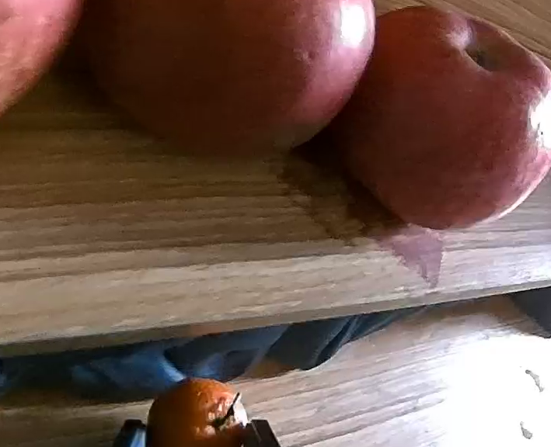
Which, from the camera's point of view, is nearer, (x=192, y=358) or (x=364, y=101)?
(x=364, y=101)

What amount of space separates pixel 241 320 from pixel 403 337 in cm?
13.3

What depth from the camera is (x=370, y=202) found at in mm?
167

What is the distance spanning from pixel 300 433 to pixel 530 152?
123mm

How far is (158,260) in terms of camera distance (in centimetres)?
12.3

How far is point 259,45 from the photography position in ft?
0.357

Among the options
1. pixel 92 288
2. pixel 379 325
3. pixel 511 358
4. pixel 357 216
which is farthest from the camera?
pixel 511 358

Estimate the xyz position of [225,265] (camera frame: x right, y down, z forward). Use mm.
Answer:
(-11, 10, 131)

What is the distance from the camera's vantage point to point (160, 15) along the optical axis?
0.106 m

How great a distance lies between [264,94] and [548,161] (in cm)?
8.3

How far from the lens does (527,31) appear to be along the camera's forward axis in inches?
9.33

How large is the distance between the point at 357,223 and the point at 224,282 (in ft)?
0.157

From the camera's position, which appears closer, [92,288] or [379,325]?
[92,288]

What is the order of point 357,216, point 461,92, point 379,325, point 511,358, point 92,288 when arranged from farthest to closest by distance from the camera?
point 511,358, point 379,325, point 357,216, point 461,92, point 92,288

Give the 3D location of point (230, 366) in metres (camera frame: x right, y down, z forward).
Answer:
(-0.015, 0.048, 0.186)

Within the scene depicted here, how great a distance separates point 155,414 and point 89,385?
0.028m

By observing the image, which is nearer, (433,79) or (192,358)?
(433,79)

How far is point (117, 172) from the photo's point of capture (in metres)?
0.127

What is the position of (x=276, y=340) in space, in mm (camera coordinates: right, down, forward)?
(1, 37, 181)

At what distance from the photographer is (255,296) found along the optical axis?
0.132 m

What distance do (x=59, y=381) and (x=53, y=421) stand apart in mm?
15

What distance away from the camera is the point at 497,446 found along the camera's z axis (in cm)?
24.1

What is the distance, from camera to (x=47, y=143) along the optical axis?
121 mm
